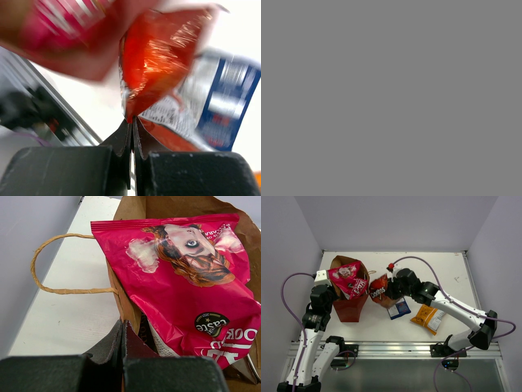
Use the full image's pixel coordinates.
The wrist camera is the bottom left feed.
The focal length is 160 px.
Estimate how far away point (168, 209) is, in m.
0.248
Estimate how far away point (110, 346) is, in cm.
8.6
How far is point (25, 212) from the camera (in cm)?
36.2
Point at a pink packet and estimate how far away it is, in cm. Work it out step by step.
Location: (183, 286)
Endpoints: (132, 301), (249, 272)
Apparent size = √((249 - 132)² + (301 - 272)²) = 121 px
Real size ≈ 12.9 cm
Distance = focal length · real size / apparent size = 160 · 12.9 / 121 = 17.1 cm
